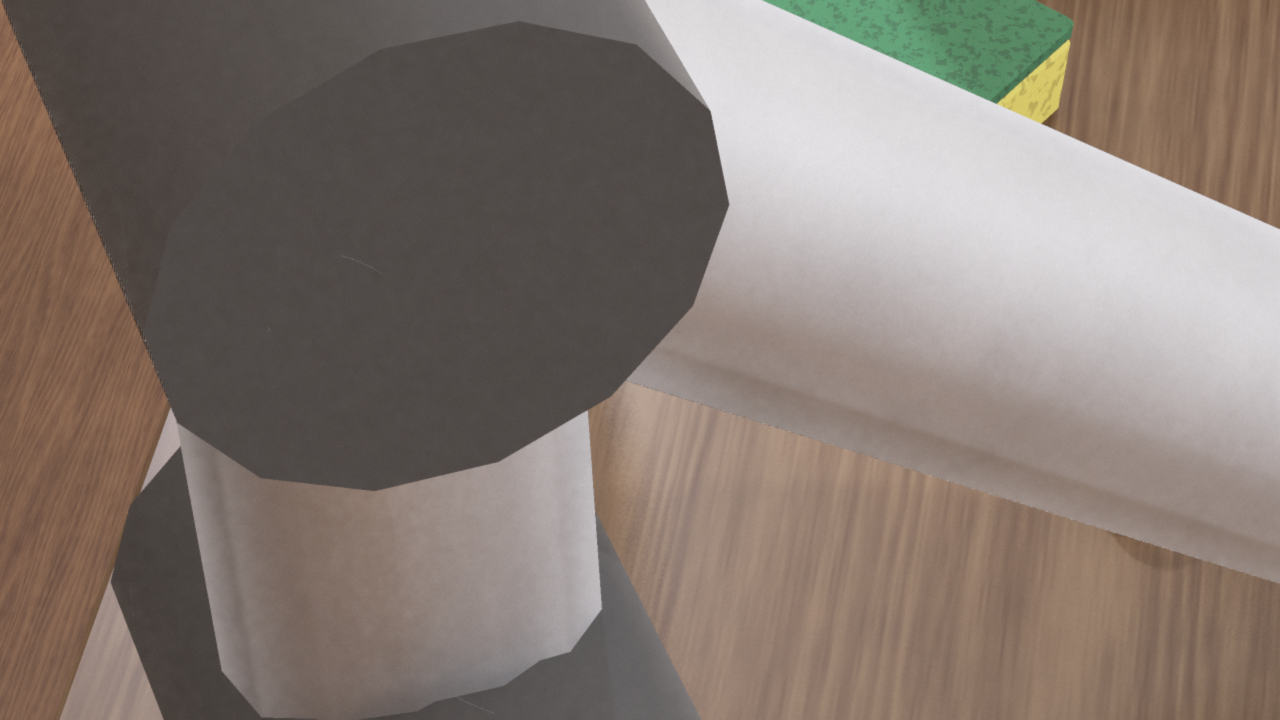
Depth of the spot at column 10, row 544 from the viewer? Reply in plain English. Somewhere near 1833 mm.
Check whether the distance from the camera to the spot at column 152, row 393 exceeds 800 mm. yep
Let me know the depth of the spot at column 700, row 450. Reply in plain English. It's about 1020 mm away.
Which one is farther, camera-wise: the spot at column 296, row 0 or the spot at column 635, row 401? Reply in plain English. The spot at column 635, row 401 is more distant.
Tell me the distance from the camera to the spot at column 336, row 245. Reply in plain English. 574 mm.
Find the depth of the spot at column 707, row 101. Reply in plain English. It's 633 mm away.
